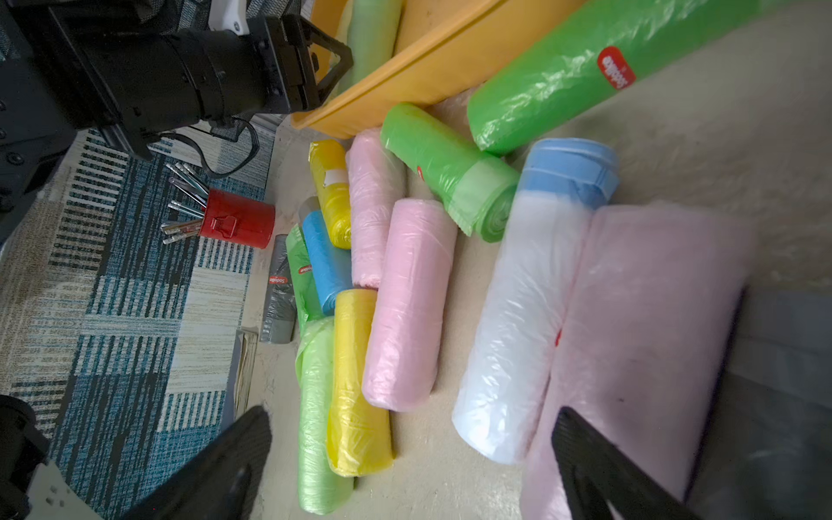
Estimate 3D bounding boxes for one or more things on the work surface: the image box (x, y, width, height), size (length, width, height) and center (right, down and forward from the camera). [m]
pink plastic bag roll: [362, 199, 95, 212]; [0.131, 0.035, 0.048]; [0.004, 0.029, 0.213] m

